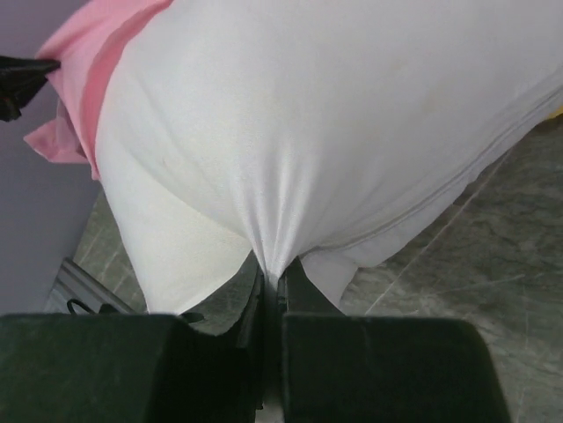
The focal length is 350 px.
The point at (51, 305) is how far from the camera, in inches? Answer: Approx. 28.9 inches.
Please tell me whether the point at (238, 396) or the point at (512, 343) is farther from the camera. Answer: The point at (512, 343).
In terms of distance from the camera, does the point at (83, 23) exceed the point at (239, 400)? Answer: Yes.
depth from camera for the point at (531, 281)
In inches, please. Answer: Approx. 12.8 inches.
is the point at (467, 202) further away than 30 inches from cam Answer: No.
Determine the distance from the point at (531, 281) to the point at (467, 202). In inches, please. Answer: Approx. 3.8 inches.
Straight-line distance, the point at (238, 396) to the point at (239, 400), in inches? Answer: Approx. 0.1 inches.
